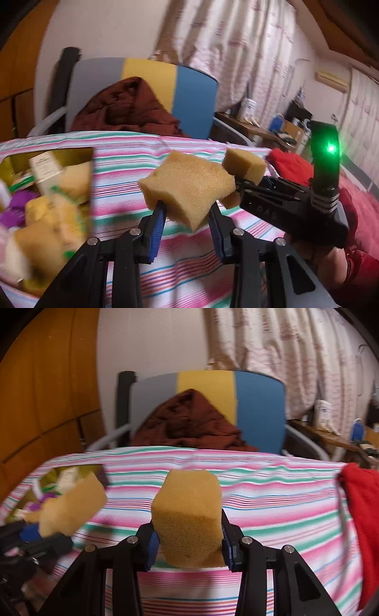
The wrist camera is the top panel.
Tell me the distance from the viewpoint to point [216, 78].
a: 0.575m
b: 1.058m
b
Does the camera see point [178, 162] at a greater distance than point [249, 108]?
a: Yes
b: No
b
Camera distance of point [298, 246]?
a: 0.044m
b: 0.011m
c: 0.087m
d: 0.023m
c
